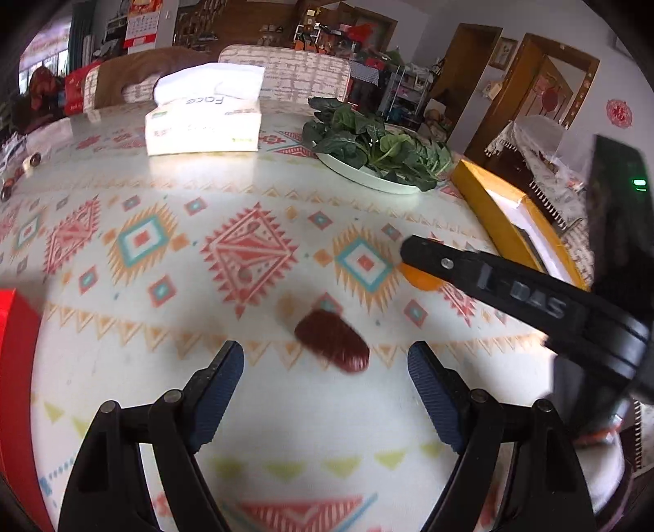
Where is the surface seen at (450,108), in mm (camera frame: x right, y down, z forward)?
(1675, -2257, 2541)

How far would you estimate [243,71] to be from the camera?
0.210m

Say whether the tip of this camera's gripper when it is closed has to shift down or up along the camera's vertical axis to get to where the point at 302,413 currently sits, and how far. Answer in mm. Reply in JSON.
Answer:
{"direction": "down", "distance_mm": 41}

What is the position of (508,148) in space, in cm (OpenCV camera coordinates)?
(121.9, -85.0, 119.5)

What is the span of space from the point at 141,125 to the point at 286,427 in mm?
467

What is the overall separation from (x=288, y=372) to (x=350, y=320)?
5.6 centimetres

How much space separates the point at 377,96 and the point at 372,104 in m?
0.163

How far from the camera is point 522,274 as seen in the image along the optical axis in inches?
2.60

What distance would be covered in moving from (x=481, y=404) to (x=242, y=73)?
0.349 meters

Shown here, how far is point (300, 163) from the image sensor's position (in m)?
0.282

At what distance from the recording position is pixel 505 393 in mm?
159

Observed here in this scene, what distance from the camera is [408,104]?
298.8 cm

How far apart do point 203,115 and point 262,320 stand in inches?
9.15

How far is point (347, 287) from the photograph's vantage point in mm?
185

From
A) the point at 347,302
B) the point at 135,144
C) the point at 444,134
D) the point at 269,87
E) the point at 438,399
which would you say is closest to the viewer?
the point at 438,399

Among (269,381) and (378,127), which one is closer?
(269,381)

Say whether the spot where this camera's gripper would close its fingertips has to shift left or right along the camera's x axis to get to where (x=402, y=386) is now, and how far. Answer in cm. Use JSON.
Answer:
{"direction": "right", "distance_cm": 5.0}

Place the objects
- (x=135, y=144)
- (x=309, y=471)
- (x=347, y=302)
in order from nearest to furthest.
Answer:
(x=309, y=471)
(x=347, y=302)
(x=135, y=144)

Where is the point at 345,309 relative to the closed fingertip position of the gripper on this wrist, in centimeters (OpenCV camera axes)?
(1.4, -1.1, 4.3)

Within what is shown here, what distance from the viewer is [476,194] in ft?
1.081

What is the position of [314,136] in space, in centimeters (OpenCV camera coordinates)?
(-1.5, -17.9, 28.9)

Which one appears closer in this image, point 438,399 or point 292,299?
point 438,399

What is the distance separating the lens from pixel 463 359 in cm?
17.1

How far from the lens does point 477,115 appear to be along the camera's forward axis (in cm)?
198.8

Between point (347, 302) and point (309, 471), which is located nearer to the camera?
point (309, 471)

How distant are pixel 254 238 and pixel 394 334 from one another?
128 millimetres

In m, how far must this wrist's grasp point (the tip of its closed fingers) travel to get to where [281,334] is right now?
0.034
